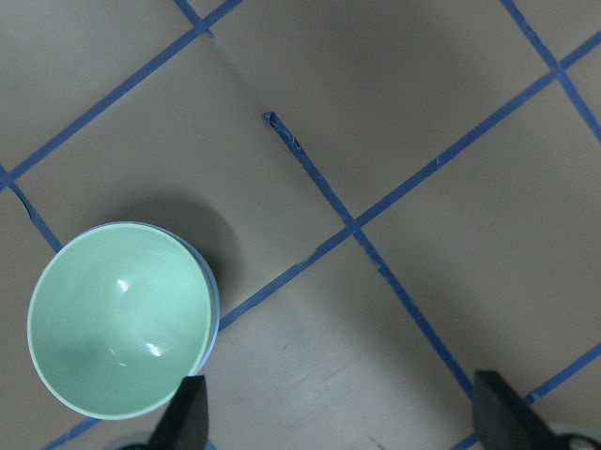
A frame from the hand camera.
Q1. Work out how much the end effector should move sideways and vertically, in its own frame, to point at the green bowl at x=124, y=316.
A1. 18.4 cm to the left, 5.7 cm down

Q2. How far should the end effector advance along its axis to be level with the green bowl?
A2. approx. 24.8 cm

